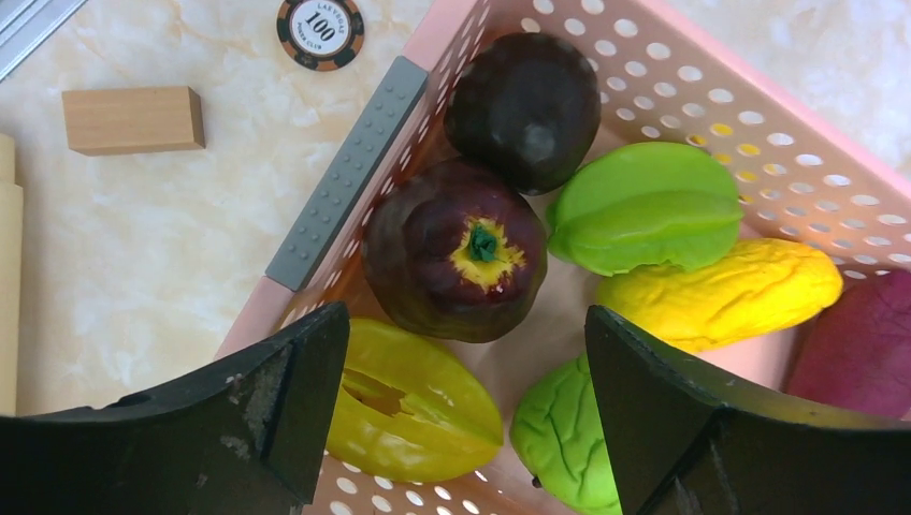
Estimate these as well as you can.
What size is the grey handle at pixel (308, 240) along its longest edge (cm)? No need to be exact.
roughly 8 cm
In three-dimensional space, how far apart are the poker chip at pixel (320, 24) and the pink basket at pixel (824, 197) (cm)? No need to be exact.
roughly 24 cm
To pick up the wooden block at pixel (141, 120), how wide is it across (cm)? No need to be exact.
roughly 3 cm
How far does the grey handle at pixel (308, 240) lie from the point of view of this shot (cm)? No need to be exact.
roughly 14 cm
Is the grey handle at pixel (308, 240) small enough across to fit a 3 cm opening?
yes
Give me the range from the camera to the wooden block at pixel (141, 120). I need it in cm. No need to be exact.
roughly 20 cm
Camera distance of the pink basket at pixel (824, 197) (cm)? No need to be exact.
roughly 20 cm
